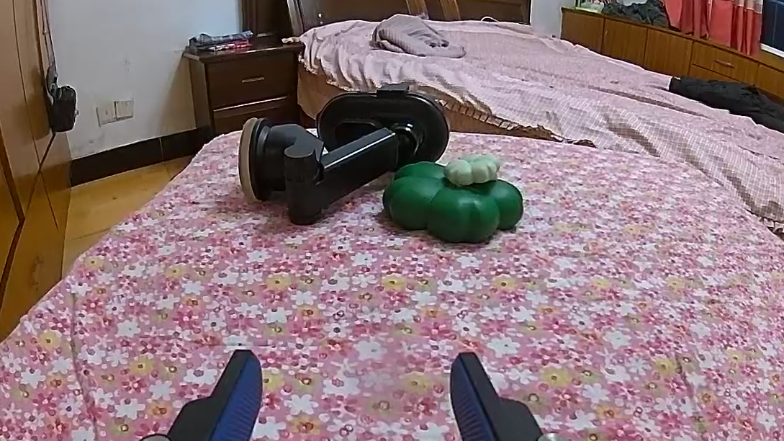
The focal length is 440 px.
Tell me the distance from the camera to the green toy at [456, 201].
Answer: I'd estimate 10.7 inches.
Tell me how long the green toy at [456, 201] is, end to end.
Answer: Maybe 3.7 inches.
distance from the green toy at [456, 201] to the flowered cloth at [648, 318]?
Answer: Around 5.4 inches, point to point.
